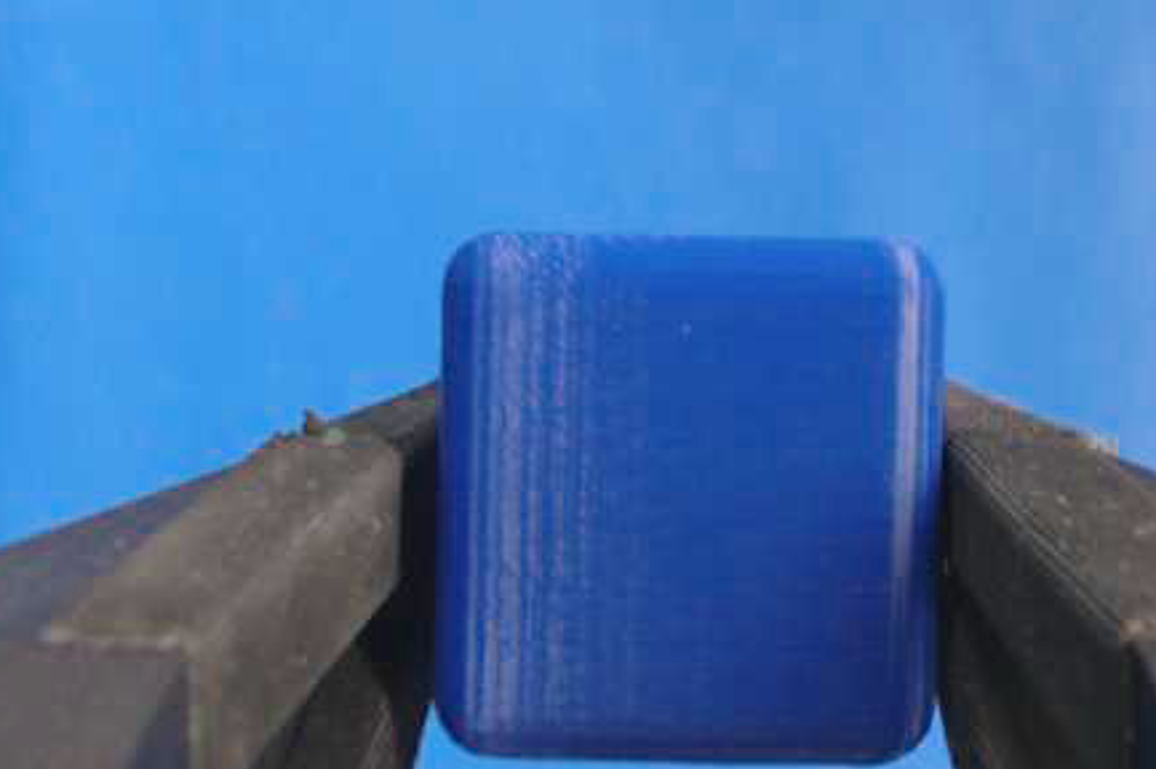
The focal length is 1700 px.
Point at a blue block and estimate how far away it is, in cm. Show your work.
Pixel: (684, 497)
Opposite edges: (683, 763), (695, 239)
Size in pixels = sqrt((695 - 683)^2 + (763 - 239)^2) = 524 px
Actual size: about 3.9 cm
Depth = focal length * actual size / size in pixels = 1700 * 3.9 / 524 = 12.7 cm
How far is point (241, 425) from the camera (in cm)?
33.8
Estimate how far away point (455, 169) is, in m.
0.341
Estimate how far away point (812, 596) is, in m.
0.127
